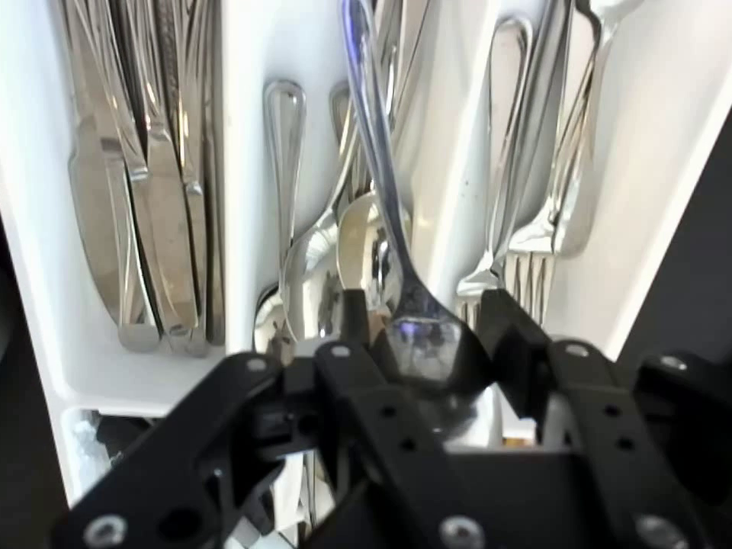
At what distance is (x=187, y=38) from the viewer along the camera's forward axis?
22.4cm

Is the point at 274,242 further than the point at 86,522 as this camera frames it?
Yes

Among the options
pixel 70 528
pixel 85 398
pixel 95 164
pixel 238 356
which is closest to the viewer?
pixel 70 528

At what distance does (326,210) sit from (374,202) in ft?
0.080

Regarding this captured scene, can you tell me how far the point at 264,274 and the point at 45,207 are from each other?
4.22 inches

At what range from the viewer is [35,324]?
25.8 centimetres

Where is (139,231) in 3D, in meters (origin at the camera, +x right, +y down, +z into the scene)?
(-0.113, -0.022, 0.272)

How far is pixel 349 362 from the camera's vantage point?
12.3 cm

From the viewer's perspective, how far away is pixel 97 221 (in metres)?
0.271

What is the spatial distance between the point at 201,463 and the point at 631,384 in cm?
9.2

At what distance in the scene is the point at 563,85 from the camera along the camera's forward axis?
9.85 inches

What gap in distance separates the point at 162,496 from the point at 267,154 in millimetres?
199

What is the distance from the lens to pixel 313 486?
0.357m

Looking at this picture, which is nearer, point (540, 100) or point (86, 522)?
point (86, 522)

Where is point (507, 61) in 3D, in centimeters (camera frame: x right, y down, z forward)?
(6.1, -9.2, 24.7)

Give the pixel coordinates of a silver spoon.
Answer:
[382,161]

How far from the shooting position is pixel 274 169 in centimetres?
26.4

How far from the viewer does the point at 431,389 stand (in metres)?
0.163
